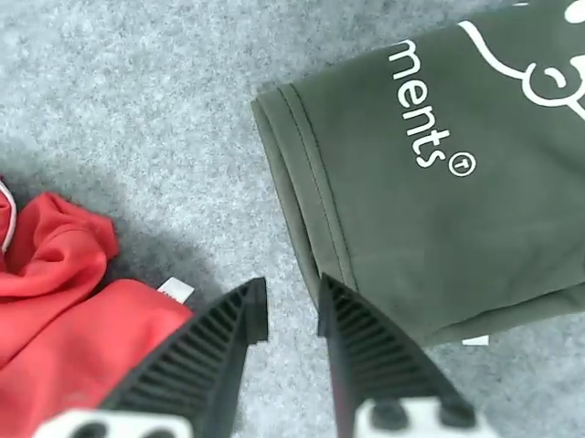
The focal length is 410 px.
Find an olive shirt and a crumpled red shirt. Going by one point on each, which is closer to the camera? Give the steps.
Olive shirt: pixel (439, 229), depth ≈ 22.2 cm
Crumpled red shirt: pixel (64, 310), depth ≈ 18.8 cm
Depths: 18.8 < 22.2
Closer: crumpled red shirt
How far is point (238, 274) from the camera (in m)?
0.234
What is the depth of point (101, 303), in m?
0.192
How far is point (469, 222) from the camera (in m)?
0.220
